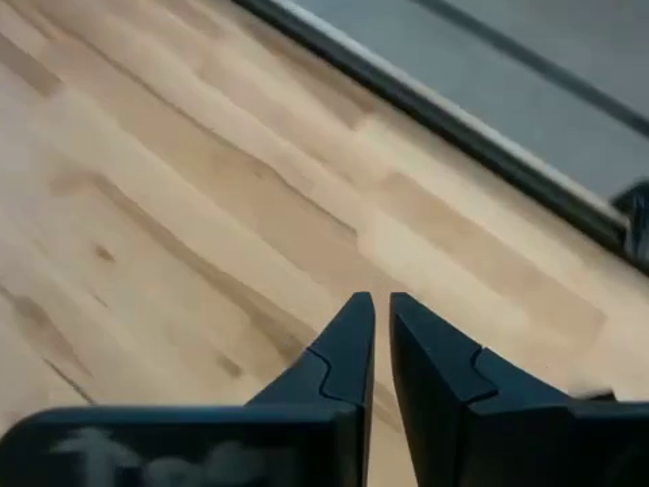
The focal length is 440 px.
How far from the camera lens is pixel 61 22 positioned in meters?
0.467

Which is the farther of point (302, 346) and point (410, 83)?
point (410, 83)

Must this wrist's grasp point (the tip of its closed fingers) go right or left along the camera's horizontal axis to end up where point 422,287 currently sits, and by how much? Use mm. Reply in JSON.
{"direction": "right", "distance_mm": 65}

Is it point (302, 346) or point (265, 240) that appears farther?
point (265, 240)

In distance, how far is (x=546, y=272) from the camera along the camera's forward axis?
0.366 m

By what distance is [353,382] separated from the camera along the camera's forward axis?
0.064 meters

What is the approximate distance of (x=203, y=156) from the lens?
1.339 ft

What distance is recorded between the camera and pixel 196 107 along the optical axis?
428mm

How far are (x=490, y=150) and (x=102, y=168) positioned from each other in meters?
0.353

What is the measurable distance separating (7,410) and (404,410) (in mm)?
351

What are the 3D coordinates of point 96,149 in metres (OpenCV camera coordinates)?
(-0.207, -0.086, 0.411)

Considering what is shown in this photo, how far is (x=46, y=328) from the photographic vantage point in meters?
0.351

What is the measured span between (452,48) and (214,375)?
62.83 inches

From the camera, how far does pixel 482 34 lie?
161.5cm

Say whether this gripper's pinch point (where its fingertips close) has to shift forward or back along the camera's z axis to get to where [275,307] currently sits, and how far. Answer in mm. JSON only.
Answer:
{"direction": "forward", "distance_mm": 248}

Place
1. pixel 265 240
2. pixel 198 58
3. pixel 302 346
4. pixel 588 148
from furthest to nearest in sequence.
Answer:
1. pixel 588 148
2. pixel 198 58
3. pixel 265 240
4. pixel 302 346

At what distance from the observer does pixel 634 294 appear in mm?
357

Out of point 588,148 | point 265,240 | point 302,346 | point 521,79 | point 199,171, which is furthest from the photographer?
point 521,79

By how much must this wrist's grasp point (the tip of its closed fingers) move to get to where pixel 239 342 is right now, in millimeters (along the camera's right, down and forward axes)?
(-82, 59, 238)

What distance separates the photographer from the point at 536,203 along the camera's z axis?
390 mm

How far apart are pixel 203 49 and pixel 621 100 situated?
63.84 inches

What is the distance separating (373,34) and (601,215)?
144.6 centimetres

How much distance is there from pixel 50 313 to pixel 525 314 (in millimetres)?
379

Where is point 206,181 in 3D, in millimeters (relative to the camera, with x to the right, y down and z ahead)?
(-105, -55, 398)

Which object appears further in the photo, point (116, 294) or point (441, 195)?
point (441, 195)

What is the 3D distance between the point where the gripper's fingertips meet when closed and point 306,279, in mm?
258

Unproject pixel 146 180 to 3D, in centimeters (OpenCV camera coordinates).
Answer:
(-15.7, -5.6, 39.9)
